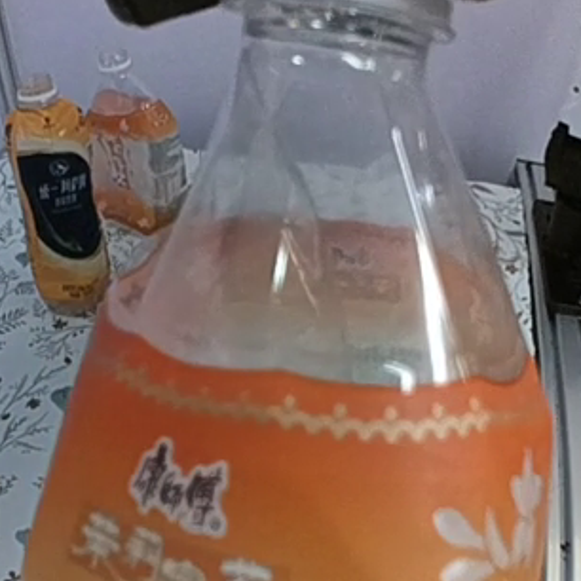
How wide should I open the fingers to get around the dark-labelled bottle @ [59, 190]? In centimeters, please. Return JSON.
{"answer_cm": 6.3}
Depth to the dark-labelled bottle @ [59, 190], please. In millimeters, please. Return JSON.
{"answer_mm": 497}
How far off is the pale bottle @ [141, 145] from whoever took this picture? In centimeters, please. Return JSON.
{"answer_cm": 58.7}
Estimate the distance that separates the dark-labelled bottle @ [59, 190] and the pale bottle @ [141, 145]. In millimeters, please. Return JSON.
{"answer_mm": 123}
